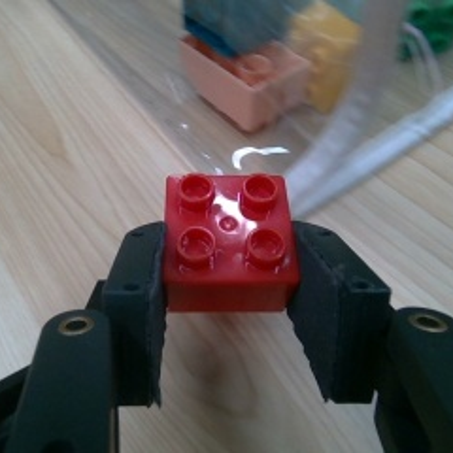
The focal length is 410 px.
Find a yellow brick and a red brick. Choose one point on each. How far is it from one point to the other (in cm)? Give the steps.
Yellow brick: pixel (325, 51), depth: about 16.0 cm
Red brick: pixel (229, 244), depth: about 9.0 cm
Offset across the image: about 8.4 cm
Depth offset = 16.0 - 9.0 = 7.0 cm
Total distance = sqrt(offset across the image^2 + depth offset^2) = sqrt(8.4^2 + 7.0^2) = 10.9 cm
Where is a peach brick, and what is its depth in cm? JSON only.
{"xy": [246, 80], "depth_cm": 16.2}
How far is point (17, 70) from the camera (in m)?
0.200
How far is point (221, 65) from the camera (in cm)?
16.7
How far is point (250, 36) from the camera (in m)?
0.160
